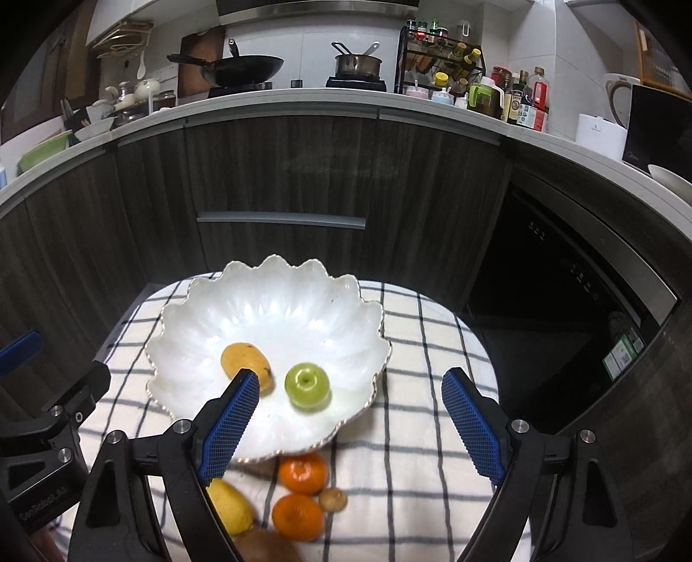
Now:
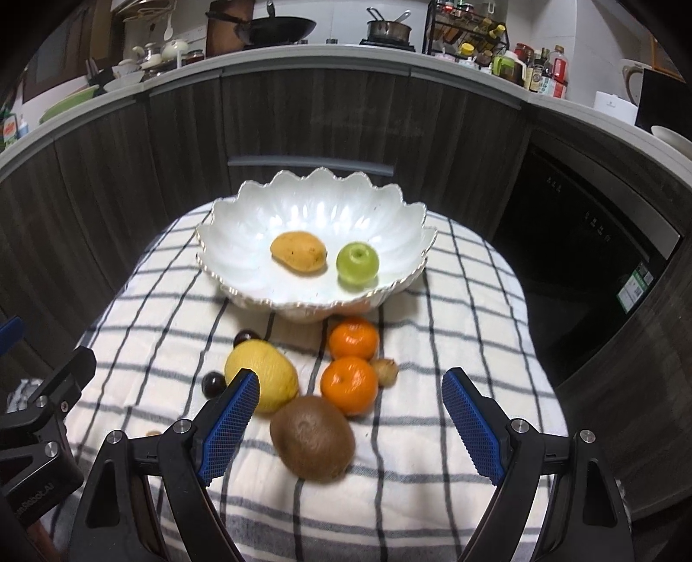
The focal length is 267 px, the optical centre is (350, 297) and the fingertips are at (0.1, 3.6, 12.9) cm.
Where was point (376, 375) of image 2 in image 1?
[323, 509]
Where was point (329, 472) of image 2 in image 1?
out of view
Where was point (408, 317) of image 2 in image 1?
[362, 437]
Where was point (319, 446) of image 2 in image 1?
out of view
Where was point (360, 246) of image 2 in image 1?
[308, 370]
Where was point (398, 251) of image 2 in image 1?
[353, 360]
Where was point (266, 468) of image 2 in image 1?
out of view
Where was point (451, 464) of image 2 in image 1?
out of view
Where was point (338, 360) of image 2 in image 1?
[287, 496]
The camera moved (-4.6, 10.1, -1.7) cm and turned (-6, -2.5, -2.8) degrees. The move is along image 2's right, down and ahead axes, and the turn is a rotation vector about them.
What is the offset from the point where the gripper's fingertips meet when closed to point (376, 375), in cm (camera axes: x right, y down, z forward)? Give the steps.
Same point in image 1: (323, 509)
Lens distortion: too large to triangulate
Depth ≈ 20.9 cm
Right of the camera ≈ 2.1 cm
Down from the camera ≈ 6.3 cm
Offset = (right, down, depth) - fingertips = (2.1, 6.3, 20.9) - (0.1, 3.6, 12.9) = (2.0, 2.7, 8.0) cm
Would the fingertips close on that exact spot? no
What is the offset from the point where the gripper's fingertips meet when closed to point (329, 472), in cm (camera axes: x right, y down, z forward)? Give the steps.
Same point in image 1: out of view, so can't triangulate
Depth ≈ 14.9 cm
Right of the camera ≈ -1.4 cm
Down from the camera ≈ 11.6 cm
Offset = (right, down, depth) - fingertips = (-1.4, 11.6, 14.9) - (0.1, 3.6, 12.9) = (-1.5, 8.0, 2.0) cm
Would the fingertips close on that exact spot? no
